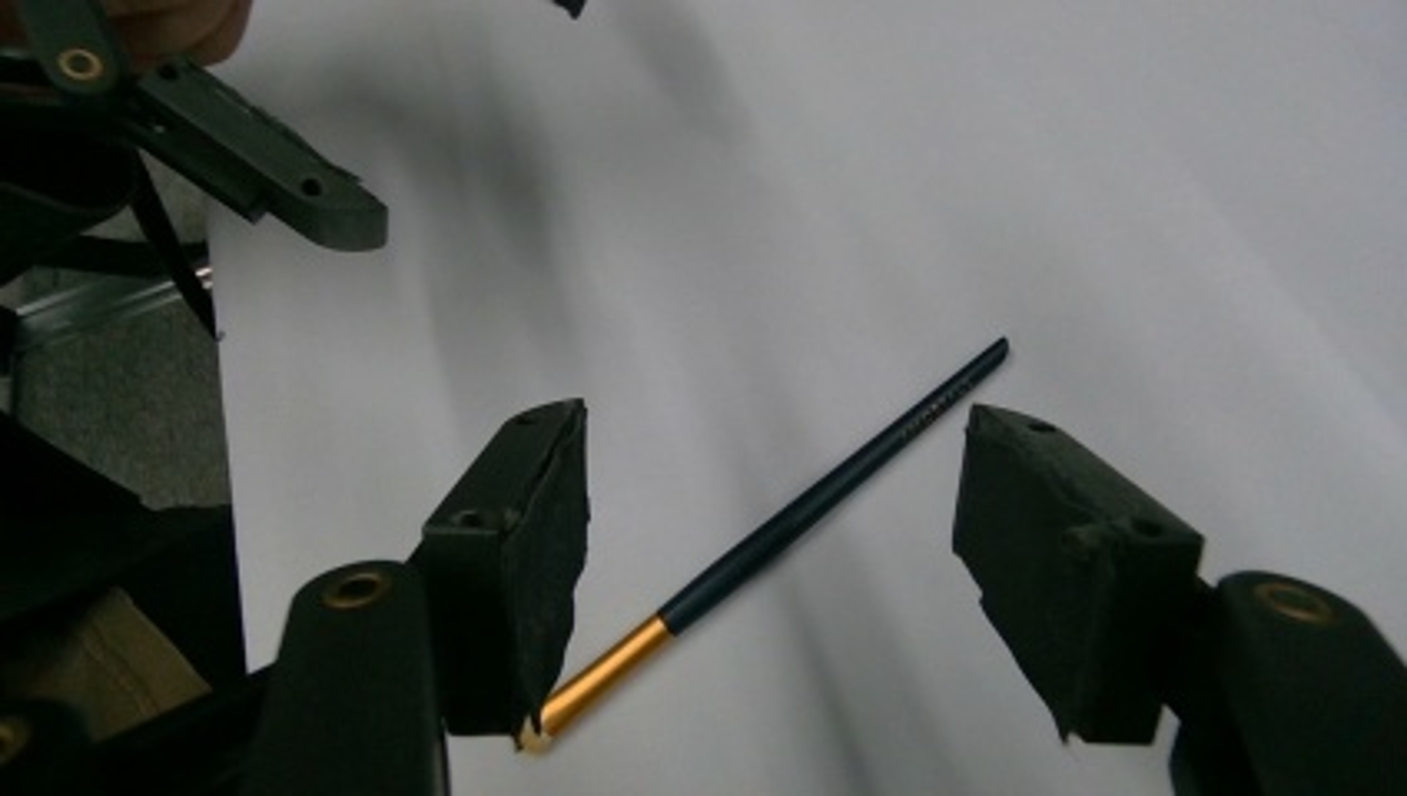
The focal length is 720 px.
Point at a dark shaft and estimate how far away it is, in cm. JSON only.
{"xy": [768, 538], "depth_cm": 17.6}
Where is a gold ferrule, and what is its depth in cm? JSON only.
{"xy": [572, 698], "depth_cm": 16.7}
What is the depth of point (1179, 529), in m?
0.070
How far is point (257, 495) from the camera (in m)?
0.207
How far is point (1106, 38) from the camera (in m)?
0.228
